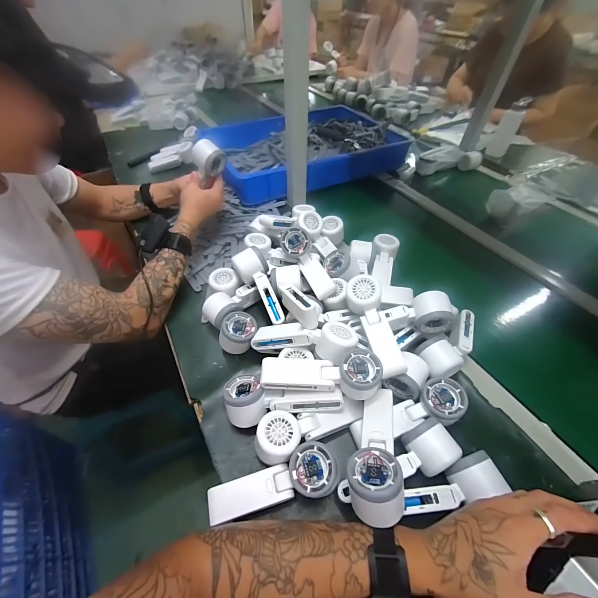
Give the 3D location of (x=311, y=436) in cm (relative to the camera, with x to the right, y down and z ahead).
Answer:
(1.6, 18.5, 37.9)

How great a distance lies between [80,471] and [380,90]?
186.3 centimetres

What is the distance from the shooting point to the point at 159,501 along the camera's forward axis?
0.938 meters

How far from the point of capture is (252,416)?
39.1 centimetres

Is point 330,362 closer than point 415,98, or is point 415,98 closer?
point 330,362

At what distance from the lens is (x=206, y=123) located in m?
1.239

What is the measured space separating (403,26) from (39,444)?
2.451 m

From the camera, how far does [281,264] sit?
587mm

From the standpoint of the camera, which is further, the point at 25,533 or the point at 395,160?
the point at 395,160

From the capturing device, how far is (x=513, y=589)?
0.228 m

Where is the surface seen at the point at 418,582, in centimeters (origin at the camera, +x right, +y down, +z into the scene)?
(10.9, 25.9, 25.6)

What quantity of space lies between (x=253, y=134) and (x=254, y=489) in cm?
104.1

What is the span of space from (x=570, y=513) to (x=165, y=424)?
123.6 centimetres

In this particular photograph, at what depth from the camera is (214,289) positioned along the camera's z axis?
529mm

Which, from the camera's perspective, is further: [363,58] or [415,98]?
[363,58]

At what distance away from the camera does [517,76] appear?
4.344 feet

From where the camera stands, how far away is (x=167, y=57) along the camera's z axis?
1.593 meters

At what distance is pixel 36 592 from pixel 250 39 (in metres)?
2.727

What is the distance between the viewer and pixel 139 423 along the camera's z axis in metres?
1.077

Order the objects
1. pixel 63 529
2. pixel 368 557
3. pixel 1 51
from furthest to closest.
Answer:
1. pixel 63 529
2. pixel 1 51
3. pixel 368 557

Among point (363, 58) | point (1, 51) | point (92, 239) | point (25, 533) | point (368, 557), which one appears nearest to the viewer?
point (368, 557)

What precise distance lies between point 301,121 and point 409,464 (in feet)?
2.180

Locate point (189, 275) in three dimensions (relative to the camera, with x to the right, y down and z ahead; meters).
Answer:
(-0.233, -0.050, 0.597)
